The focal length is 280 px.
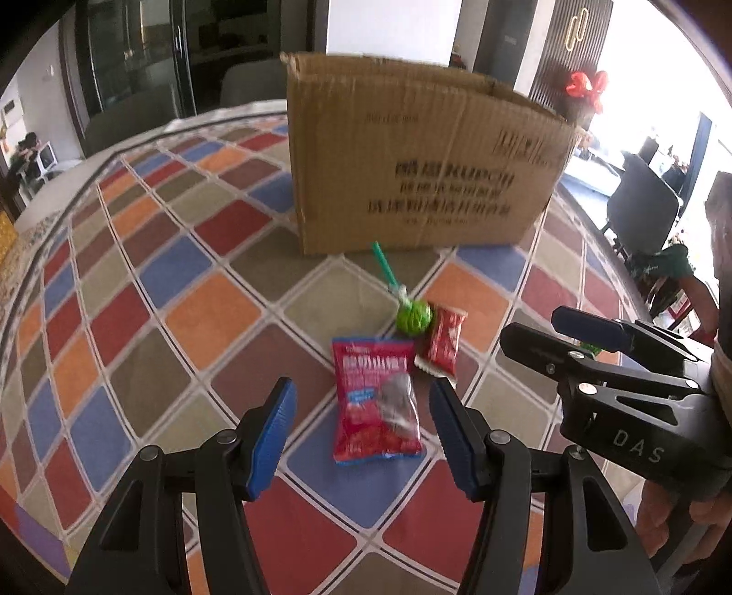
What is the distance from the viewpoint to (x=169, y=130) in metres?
0.435

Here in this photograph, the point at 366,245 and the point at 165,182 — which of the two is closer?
the point at 366,245

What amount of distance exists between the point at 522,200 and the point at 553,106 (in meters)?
2.705

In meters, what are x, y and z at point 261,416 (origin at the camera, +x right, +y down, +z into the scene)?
(-0.034, 0.036, 0.087)

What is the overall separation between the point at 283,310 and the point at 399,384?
0.102 metres

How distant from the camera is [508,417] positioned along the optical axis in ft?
0.572

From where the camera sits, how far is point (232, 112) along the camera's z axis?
46.8 cm

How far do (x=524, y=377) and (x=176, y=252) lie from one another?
1.101 ft

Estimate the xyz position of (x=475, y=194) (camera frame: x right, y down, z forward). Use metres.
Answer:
(0.090, -0.093, 0.198)

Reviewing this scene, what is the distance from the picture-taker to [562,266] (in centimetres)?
26.9

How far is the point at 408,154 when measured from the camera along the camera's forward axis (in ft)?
0.526

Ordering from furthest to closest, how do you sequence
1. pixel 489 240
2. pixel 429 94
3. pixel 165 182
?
pixel 165 182 → pixel 489 240 → pixel 429 94

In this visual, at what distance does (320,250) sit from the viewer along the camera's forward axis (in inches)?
9.00

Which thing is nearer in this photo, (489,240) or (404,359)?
(404,359)

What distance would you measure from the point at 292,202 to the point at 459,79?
235mm

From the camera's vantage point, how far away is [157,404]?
0.513 ft

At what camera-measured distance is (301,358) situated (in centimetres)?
18.9

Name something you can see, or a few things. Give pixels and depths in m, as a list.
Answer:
- green lollipop [413,317]: 0.188 m
- small red snack packet [443,344]: 0.182 m
- patterned tablecloth [137,293]: 0.203 m
- larger red-and-blue snack bag [375,403]: 0.161 m
- open cardboard box [421,170]: 0.173 m
